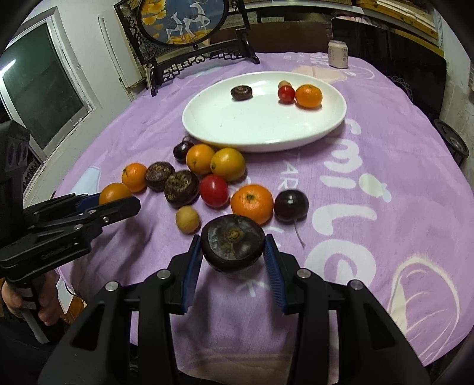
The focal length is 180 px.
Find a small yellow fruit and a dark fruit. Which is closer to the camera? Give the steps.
Small yellow fruit: at (188, 221), depth ≈ 16.6 cm
Dark fruit: at (233, 241), depth ≈ 11.1 cm
Depths: 11.1 < 16.6
Closer: dark fruit
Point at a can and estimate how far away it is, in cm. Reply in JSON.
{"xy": [338, 52], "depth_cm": 35.4}
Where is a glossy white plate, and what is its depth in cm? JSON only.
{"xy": [259, 123], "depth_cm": 25.6}
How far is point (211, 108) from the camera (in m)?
0.308
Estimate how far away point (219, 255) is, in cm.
10.4
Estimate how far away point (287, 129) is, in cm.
23.4
